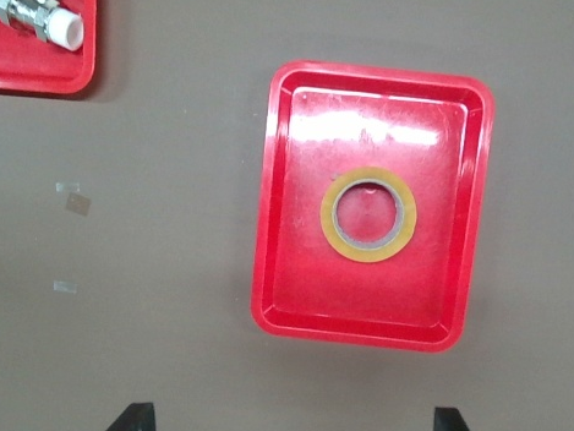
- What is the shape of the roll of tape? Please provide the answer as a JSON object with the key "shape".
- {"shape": "ring"}
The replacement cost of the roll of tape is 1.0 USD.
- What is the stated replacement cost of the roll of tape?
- 1.0 USD
- Could you estimate how far the tape @ (369, 252) is from the camera in centimetres? Round it. Format: JSON
- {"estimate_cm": 55}
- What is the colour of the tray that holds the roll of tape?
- Red
- How far back from the lens is pixel (421, 430) in centimetres? Round it. Format: JSON
- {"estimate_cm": 60}
- Would the tray @ (304, 287) be more than 90 cm from the camera in this shot? Format: JSON
- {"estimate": false}
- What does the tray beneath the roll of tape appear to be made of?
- Plastic
